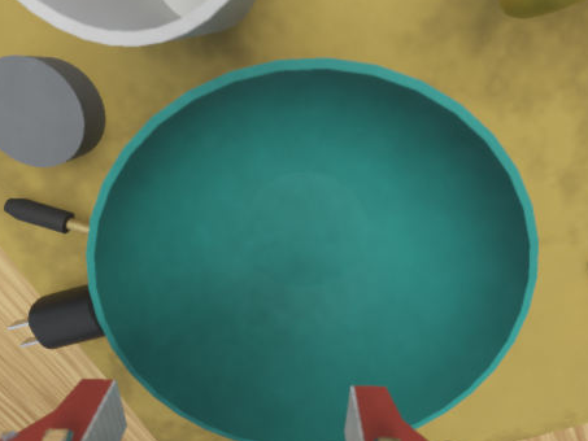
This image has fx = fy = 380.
1. Measure how far the cap near <39, 109> and the plug near <44, 215> are from each other. Round it.
6 cm
2. The bowl near <310, 250> and the spot at <539, 297>: distance? Round it.
14 cm
3. What is the true 3D distance from the spot at <331, 223> to the spot at <220, 175>? Round it.
6 cm
4. Measured from the camera, is the cap near <39, 109> farther than the plug near <44, 215>? (yes/no)
no
5. Need depth of the bowl near <310, 250> from the camera. Round it.
21 cm
